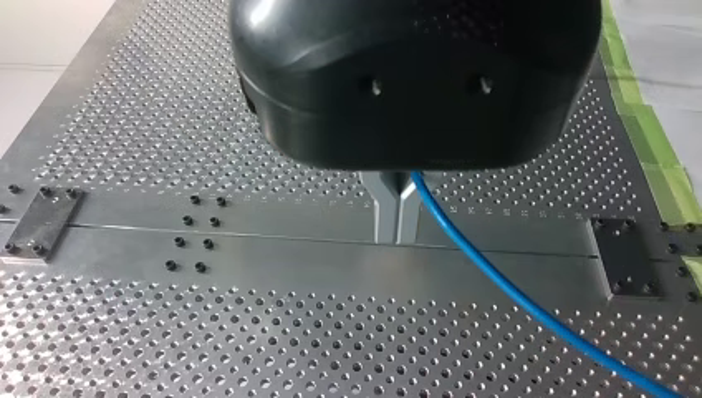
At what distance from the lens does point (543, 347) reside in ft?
1.546

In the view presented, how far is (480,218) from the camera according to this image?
1.861 ft

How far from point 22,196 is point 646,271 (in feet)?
2.257

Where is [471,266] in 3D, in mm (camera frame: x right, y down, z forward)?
(120, 54, 526)

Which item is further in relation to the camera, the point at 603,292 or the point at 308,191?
the point at 308,191

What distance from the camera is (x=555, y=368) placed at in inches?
17.98

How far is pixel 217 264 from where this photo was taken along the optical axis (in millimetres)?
523

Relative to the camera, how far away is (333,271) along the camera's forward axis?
51.9 cm

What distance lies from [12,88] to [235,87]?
1.045ft

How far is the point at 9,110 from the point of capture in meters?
0.685

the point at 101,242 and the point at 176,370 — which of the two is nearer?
the point at 176,370

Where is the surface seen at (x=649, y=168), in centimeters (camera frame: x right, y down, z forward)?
(36.0, -5.7, 62.1)

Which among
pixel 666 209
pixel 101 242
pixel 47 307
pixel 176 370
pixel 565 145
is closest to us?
pixel 176 370

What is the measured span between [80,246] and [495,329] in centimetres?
43.6

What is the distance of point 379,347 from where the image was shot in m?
0.472

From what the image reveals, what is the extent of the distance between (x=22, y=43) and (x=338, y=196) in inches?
23.49

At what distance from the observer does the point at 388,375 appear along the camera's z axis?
1.477ft

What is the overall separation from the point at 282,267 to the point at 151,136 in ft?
0.893

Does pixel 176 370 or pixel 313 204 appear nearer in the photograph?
pixel 176 370

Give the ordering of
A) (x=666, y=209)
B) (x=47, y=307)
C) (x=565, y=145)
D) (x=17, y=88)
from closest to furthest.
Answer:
(x=47, y=307), (x=666, y=209), (x=565, y=145), (x=17, y=88)

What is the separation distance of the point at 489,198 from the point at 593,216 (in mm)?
116

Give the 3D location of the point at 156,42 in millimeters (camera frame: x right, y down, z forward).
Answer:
(-311, -267, 784)

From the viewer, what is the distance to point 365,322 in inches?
19.02
